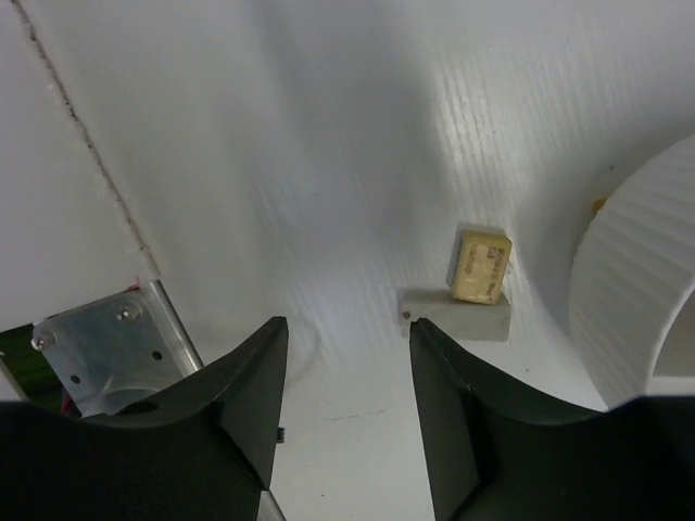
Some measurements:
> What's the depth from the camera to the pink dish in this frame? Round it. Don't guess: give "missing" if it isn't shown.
missing
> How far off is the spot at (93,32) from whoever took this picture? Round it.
20 centimetres.
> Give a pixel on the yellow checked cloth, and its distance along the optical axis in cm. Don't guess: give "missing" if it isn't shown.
missing
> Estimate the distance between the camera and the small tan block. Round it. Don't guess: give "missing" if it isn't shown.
21 centimetres.
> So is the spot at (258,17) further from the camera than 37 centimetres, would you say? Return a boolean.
False
